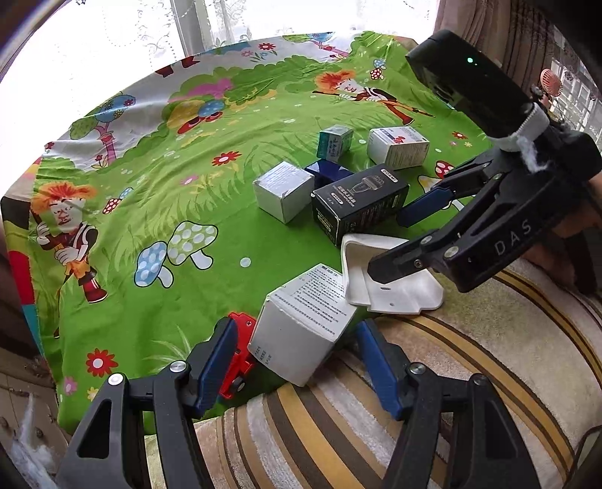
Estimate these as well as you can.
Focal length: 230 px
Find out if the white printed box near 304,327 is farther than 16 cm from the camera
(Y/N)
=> N.
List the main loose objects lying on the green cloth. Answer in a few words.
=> several small boxes, a white tray, a red toy
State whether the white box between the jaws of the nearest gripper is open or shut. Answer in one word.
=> shut
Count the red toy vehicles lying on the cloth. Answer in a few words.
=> one red toy
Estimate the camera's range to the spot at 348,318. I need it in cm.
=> Around 11.3 cm.
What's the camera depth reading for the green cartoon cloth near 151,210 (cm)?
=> Around 25.0 cm.
